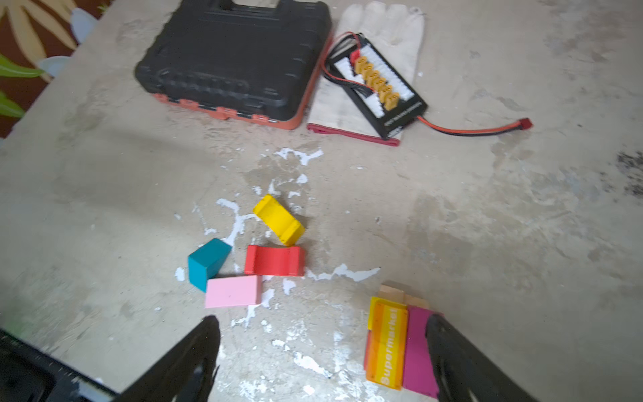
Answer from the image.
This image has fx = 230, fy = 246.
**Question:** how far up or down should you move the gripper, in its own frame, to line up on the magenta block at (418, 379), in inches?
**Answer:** 4.5 inches down.

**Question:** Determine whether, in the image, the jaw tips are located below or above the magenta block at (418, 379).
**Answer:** Above.

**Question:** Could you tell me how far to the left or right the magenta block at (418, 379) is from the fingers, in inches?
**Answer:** 3.2 inches right.

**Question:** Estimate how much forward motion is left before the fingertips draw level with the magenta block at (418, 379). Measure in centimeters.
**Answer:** About 4.0 centimeters.

